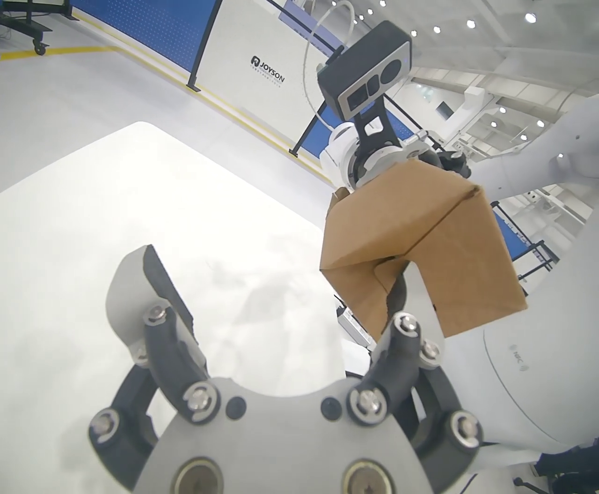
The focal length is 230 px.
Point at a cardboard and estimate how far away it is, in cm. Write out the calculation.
Position in the image: (421, 213)
Edges: (331, 285), (496, 223)
Size in pixels = √((496 - 331)² + (285 - 223)²) = 176 px
Actual size ≈ 7.9 cm
Depth = focal length · actual size / size in pixels = 230 · 7.9 / 176 = 10.3 cm
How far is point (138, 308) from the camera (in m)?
0.073
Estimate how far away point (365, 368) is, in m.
0.783
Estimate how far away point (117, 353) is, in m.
0.240
